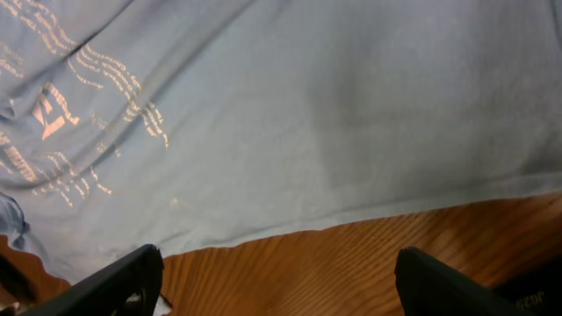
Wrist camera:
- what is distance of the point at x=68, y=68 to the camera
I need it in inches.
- Approximately 10.2 in.
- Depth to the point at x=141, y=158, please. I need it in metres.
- I'd say 0.273 m.
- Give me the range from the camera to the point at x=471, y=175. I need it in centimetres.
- Maybe 16.7 cm.
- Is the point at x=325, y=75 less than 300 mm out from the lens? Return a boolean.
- true
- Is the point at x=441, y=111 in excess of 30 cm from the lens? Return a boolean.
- false
